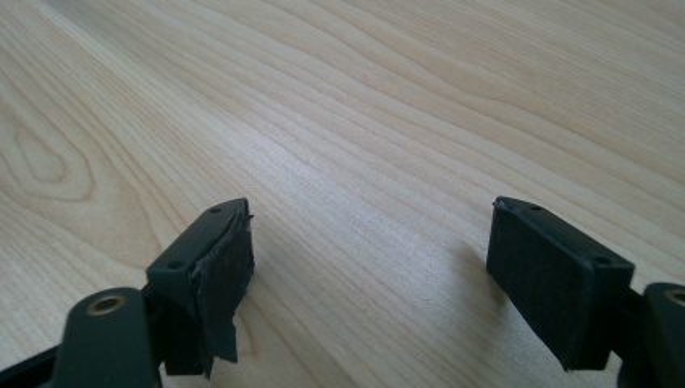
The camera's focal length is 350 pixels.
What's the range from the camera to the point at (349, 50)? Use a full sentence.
The camera sees the point at (349, 50) at a depth of 15.6 cm.
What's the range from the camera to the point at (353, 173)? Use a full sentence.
The camera sees the point at (353, 173) at a depth of 12.5 cm.
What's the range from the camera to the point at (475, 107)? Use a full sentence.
The camera sees the point at (475, 107) at a depth of 14.0 cm.
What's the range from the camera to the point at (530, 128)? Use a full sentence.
The camera sees the point at (530, 128) at a depth of 13.5 cm.
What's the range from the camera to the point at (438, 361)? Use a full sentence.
The camera sees the point at (438, 361) at a depth of 9.6 cm.
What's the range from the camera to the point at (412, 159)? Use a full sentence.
The camera sees the point at (412, 159) at a depth of 12.7 cm.
